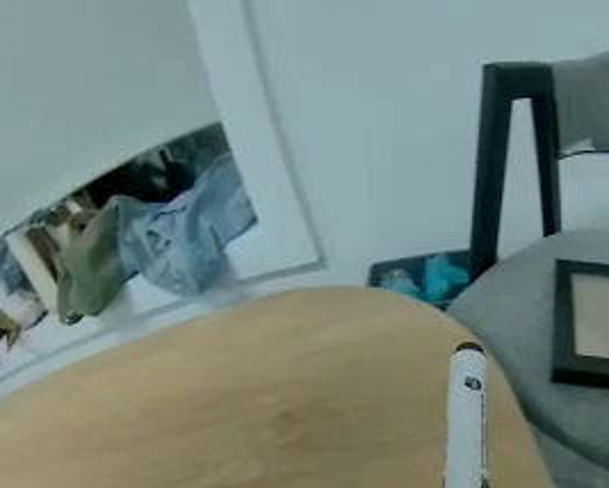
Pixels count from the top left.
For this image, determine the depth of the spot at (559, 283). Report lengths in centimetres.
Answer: 23.8 cm.
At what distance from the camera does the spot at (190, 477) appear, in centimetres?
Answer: Roughly 25.3 cm from the viewpoint.
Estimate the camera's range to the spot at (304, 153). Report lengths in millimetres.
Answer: Approximately 740 mm.
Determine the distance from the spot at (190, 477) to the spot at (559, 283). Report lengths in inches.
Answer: Around 13.7 in, point to point.
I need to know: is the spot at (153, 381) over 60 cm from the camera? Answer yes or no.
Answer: no
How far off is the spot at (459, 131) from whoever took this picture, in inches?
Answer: About 25.8 in from the camera.
